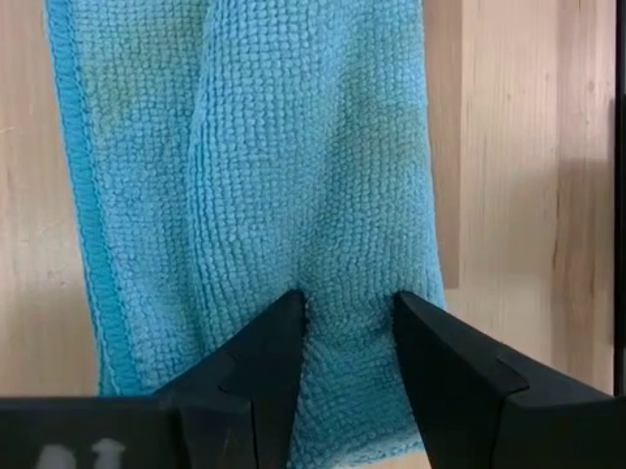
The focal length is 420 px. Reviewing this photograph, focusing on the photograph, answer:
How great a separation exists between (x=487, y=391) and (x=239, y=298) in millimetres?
57

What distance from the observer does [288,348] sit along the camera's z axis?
8.5cm

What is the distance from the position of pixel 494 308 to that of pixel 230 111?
3.35 inches

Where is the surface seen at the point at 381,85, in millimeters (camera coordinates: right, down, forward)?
(17, -37, 105)

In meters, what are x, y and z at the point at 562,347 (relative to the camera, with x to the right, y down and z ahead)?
(0.070, 0.032, 0.119)

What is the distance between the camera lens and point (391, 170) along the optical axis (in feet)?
0.340

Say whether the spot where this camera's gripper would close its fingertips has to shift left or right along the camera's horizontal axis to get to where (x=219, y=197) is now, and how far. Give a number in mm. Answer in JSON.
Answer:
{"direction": "left", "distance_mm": 29}

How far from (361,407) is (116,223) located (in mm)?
72

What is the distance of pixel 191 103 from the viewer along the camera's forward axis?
0.330 feet

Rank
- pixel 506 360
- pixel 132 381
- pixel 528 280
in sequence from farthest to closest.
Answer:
pixel 528 280
pixel 132 381
pixel 506 360

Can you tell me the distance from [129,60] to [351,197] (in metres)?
0.061

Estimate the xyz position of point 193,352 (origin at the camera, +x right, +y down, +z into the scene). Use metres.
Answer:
(-0.028, 0.028, 0.098)

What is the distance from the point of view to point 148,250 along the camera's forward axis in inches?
3.84

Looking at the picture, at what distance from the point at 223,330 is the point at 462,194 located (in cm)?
6.9

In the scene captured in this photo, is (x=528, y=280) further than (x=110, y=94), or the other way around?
(x=528, y=280)

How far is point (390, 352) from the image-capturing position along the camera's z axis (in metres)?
0.103

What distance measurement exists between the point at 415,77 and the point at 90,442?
10.1cm

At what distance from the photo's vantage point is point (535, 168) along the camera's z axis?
0.377ft

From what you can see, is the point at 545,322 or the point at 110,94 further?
the point at 545,322

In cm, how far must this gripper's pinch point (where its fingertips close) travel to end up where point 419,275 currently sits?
2.2

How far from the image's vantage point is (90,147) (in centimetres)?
9.4

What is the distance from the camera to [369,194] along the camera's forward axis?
10.4 centimetres

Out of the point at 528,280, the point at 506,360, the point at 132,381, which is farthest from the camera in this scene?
the point at 528,280

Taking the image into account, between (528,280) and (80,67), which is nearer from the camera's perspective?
(80,67)

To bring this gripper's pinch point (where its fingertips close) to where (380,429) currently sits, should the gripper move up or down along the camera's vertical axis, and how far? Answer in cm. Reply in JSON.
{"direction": "down", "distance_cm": 2.6}

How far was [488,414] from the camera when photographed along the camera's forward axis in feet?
0.201

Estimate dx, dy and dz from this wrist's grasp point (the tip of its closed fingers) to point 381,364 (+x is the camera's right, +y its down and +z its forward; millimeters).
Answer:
(9, 11, -7)
